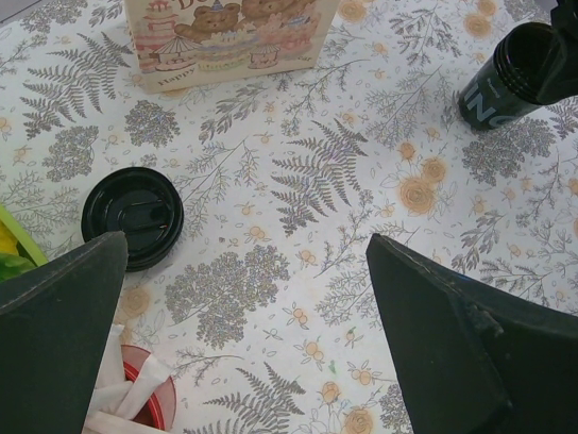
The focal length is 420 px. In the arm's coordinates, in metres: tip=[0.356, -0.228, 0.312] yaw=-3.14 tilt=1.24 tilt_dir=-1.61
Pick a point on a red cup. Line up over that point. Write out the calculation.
Red cup: at (158, 412)
Spot straight below the gripper: (210, 312)
Offset right in the image: about -0.036 m
Offset up in the image: about -0.073 m
Image right, in the arm's axes = (cos(yaw), sin(yaw)) = (cos(-3.14), sin(-3.14)) = (-1.000, -0.002)
Image up, in the arm's axes = (-sin(yaw), cos(yaw)) = (0.002, -1.000)
Move = offset right * image right + offset up * image up = -0.036 * (-1.000, -0.002) + (-0.073) * (0.002, -1.000) = (0.036, 0.073) m
Target = tip + move = (0.356, -0.228) + (0.036, 0.073) = (0.392, -0.155) m
Distance to move = sqrt(0.036^2 + 0.073^2) = 0.081 m
Lined up to begin with (within 0.02 m)? 0.081 >= 0.02, so no
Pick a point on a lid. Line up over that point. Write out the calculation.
Lid: at (135, 200)
Spot straight below the gripper: (210, 312)
Offset right in the image: about -0.079 m
Offset up in the image: about 0.098 m
Image right, in the arm's axes = (cos(yaw), sin(yaw)) = (cos(-3.14), sin(-3.14)) = (-1.000, -0.002)
Image up, in the arm's axes = (-sin(yaw), cos(yaw)) = (0.002, -1.000)
Move = offset right * image right + offset up * image up = -0.079 * (-1.000, -0.002) + 0.098 * (0.002, -1.000) = (0.079, -0.098) m
Target = tip + move = (0.356, -0.228) + (0.079, -0.098) = (0.435, -0.326) m
Distance to move = sqrt(0.079^2 + (-0.098)^2) = 0.126 m
Lined up to begin with (within 0.02 m)? 0.126 >= 0.02, so no
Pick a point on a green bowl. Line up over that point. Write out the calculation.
Green bowl: at (27, 243)
Spot straight below the gripper: (210, 312)
Offset right in the image: about -0.157 m
Offset up in the image: about 0.044 m
Image right, in the arm's axes = (cos(yaw), sin(yaw)) = (cos(-3.14), sin(-3.14)) = (-1.000, -0.002)
Image up, in the arm's axes = (-sin(yaw), cos(yaw)) = (0.002, -1.000)
Move = offset right * image right + offset up * image up = -0.157 * (-1.000, -0.002) + 0.044 * (0.002, -1.000) = (0.157, -0.044) m
Target = tip + move = (0.356, -0.228) + (0.157, -0.044) = (0.513, -0.272) m
Distance to move = sqrt(0.157^2 + (-0.044)^2) = 0.163 m
Lined up to begin with (within 0.02 m)? 0.163 >= 0.02, so no
